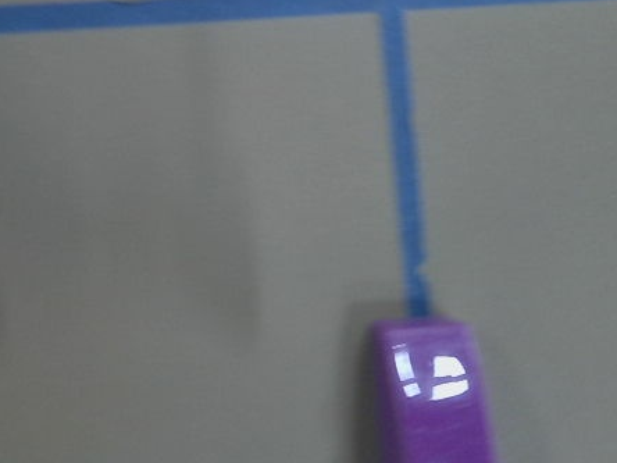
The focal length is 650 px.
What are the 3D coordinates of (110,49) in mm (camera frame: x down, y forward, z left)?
(-73, 255, 80)

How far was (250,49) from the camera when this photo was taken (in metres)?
0.263

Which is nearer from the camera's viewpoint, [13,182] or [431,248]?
[13,182]

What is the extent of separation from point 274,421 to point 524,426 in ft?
0.355

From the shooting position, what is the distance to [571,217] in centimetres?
28.6

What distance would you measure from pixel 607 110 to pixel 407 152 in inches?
3.54

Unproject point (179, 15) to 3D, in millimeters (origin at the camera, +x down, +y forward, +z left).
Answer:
(-87, 258, 52)

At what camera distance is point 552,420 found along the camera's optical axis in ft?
0.946

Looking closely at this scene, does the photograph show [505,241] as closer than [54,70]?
No

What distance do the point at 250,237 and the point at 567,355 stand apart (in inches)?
5.76

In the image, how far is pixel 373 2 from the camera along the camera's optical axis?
0.270m

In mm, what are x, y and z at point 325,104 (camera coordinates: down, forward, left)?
(-52, 269, -7)

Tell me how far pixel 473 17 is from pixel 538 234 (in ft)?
0.315

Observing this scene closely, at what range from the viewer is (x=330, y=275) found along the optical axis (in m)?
0.272

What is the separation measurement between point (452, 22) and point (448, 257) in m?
0.099

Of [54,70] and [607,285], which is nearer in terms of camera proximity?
[54,70]

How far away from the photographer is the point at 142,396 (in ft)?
0.859

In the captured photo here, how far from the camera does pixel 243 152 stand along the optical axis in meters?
0.264

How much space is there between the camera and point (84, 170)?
25.5 cm

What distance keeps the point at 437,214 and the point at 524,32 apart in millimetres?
86

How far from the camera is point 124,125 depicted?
256 mm
